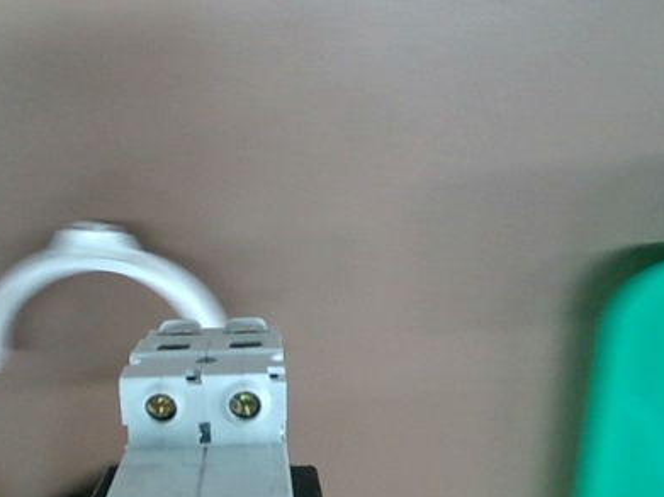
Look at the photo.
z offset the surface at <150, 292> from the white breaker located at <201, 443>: 17.8 centimetres
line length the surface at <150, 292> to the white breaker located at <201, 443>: 19.0 centimetres
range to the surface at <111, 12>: 27.3 centimetres
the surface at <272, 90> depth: 29.4 centimetres
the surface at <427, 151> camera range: 31.3 centimetres
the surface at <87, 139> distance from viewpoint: 29.0 centimetres
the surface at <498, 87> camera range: 30.7 centimetres
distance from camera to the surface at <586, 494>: 35.9 centimetres
